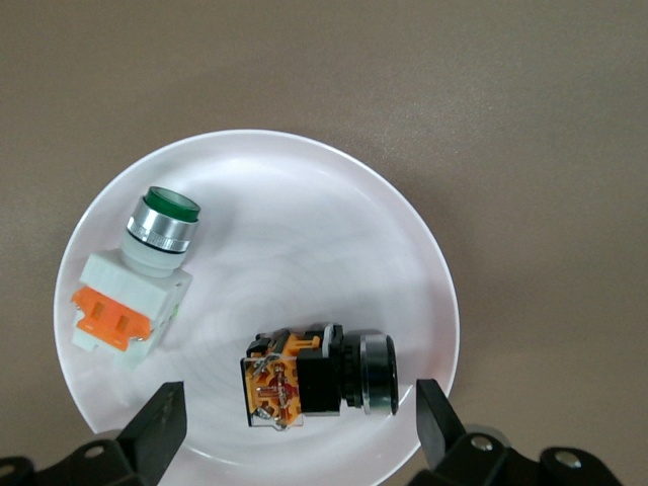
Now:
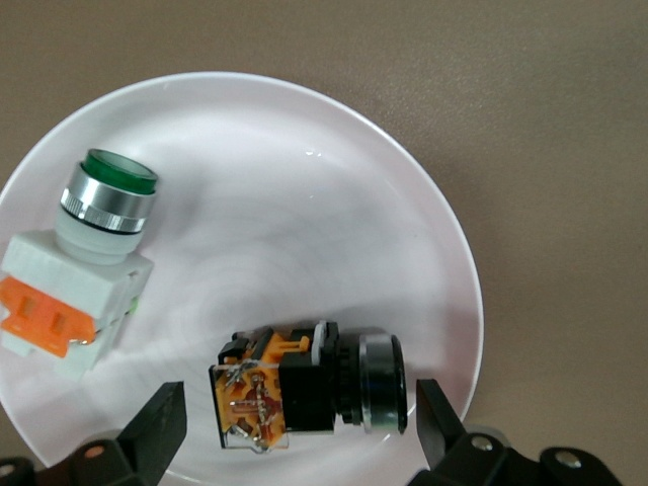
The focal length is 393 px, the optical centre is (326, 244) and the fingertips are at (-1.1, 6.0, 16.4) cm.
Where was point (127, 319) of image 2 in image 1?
[170, 322]
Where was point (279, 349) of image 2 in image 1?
[296, 346]
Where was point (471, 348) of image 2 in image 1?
[450, 337]
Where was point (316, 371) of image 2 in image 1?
[325, 362]
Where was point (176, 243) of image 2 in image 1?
[212, 260]
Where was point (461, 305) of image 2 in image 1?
[440, 303]
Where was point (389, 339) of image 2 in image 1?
[384, 339]
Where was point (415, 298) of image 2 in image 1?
[404, 301]
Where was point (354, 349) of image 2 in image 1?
[356, 346]
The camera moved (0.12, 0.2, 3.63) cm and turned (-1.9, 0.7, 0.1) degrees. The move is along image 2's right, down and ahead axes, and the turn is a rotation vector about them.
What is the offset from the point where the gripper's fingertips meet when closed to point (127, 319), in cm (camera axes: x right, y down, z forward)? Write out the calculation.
In image 1: (170, 322)
Lens distortion: small
With the camera's turn undone = (170, 322) rotated by (1.9, -0.7, -0.1) degrees = (166, 309)
Parallax in x = 166 - 127 = 39 px
Pixels from centre = 166 - 326 = -160 px
Depth = (focal length * move right - pixels from centre * move ahead) / parallax = (393 * 0.12 - (-160) * 3.63) / 39 = (47.16 - (-580.8)) / 39 = 627.96 / 39 = 16.1 cm
Right of the camera = (x - centre x) * depth / focal length = (127 - 326) * 16.1 / 393 = -8.2 cm
Down from the camera = (y - centre y) * depth / focal length = (319 - 244) * 16.1 / 393 = 3.1 cm
Offset = (right, down, depth) - fingertips = (-8.2, 3.1, 16.1) - (-1.1, 6.0, 16.4) = (-7.1, -2.9, -0.3) cm
Between the fingers? no
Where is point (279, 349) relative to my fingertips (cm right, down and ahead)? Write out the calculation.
In image 1: (296, 346)
Lens distortion: small
With the camera's turn undone = (296, 346) rotated by (1.9, -0.7, -0.1) degrees = (292, 332)
Parallax in y = 332 - 349 = -17 px
Pixels from centre = 332 - 244 = 88 px
Depth = (focal length * move down - pixels from centre * move ahead) / parallax = (393 * 0.2 - 88 * 3.63) / (-17) = (78.6 - 319.44) / (-17) = -240.84 / (-17) = 14.2 cm
Right of the camera = (x - centre x) * depth / focal length = (279 - 326) * 14.2 / 393 = -1.7 cm
Down from the camera = (y - centre y) * depth / focal length = (349 - 244) * 14.2 / 393 = 3.8 cm
Offset = (right, down, depth) - fingertips = (-1.7, 3.8, 14.2) - (-1.1, 6.0, 16.4) = (-0.6, -2.2, -2.2) cm
Between the fingers? no
